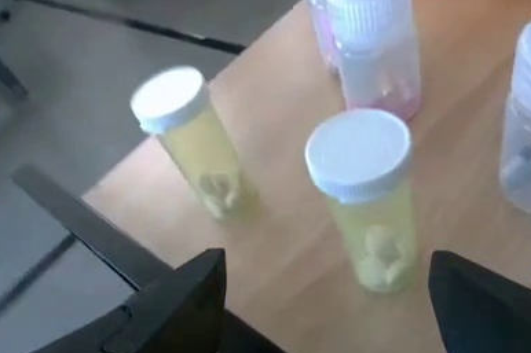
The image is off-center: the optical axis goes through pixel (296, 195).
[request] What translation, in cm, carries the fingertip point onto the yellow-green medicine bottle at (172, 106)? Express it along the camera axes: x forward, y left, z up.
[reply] (3.8, 5.1, 4.8)
